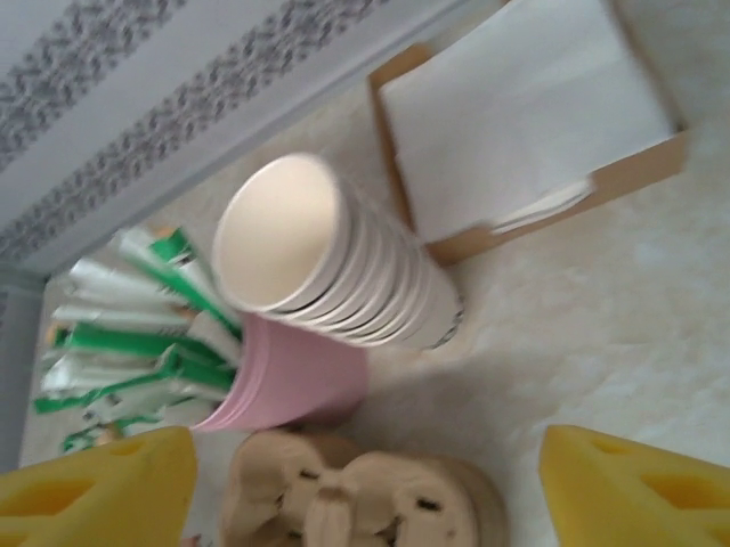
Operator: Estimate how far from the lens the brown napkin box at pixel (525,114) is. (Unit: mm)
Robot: about 364 mm
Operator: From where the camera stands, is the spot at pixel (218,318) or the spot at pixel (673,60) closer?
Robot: the spot at pixel (218,318)
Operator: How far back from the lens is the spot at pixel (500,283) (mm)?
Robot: about 382 mm
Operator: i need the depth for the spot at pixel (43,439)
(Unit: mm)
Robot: about 697 mm
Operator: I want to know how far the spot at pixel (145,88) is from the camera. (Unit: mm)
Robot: about 558 mm
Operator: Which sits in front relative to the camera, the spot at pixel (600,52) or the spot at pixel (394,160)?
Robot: the spot at pixel (600,52)
